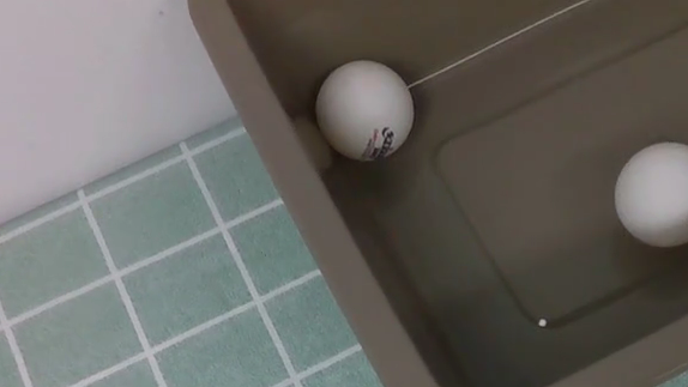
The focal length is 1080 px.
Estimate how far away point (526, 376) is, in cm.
41.8
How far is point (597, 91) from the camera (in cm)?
47.0
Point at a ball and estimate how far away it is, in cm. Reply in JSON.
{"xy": [364, 107], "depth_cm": 43.2}
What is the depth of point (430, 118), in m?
0.47
